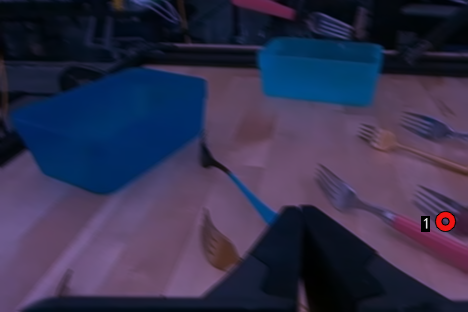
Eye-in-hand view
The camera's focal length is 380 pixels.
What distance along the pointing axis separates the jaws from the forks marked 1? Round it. Approx. 19cm.
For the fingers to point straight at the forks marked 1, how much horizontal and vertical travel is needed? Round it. 15cm right and 11cm down to line up with the forks marked 1.
